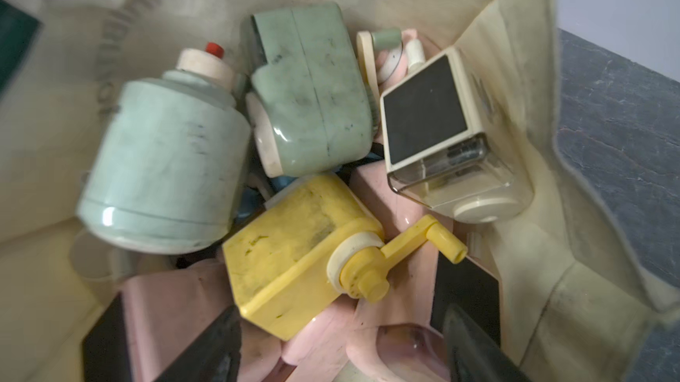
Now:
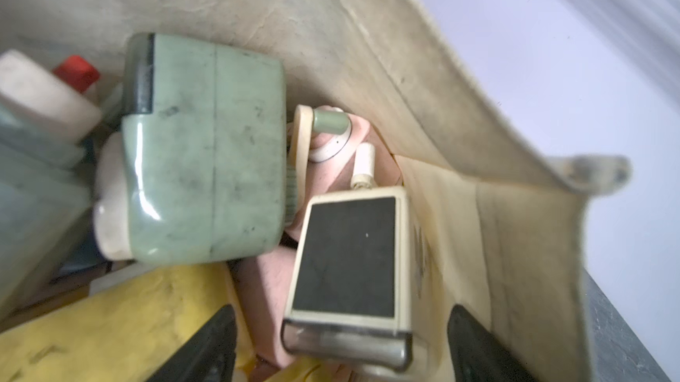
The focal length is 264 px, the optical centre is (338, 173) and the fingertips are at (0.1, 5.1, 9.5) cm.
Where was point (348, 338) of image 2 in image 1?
[439, 163]
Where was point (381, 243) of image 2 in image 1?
[444, 88]
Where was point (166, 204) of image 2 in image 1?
[293, 118]
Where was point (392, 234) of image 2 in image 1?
[451, 78]
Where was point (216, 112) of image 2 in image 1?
[304, 51]
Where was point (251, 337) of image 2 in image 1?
[372, 218]
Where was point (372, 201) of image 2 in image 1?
[428, 67]
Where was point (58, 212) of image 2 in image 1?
[242, 128]
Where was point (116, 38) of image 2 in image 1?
[224, 34]
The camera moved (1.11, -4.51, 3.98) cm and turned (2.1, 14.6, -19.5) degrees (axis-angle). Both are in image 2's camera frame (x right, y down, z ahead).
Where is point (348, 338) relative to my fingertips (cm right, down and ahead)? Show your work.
Same point in image 1: (439, 163)
Lens distortion: small, but non-square pixels can throw off triangulation
Estimated depth ≈ 9.1 cm
Right of the camera ≈ 0.3 cm
Down from the camera ≈ 5.3 cm
From the fingertips = (right, down, depth) - fingertips = (0.3, 5.3, 9.1) - (0.1, 5.1, 9.5) = (0.2, 0.2, -0.4) cm
Between the fingers? yes
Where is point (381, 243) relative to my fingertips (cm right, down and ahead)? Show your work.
Same point in image 1: (444, 88)
Lens distortion: small, but non-square pixels can throw off triangulation
Estimated depth ≈ 10.1 cm
Right of the camera ≈ 1.7 cm
Down from the camera ≈ 2.5 cm
From the fingertips = (right, down, depth) - fingertips = (1.7, 2.5, 10.1) - (0.1, 5.1, 9.5) = (1.6, -2.6, 0.6) cm
Between the fingers? no
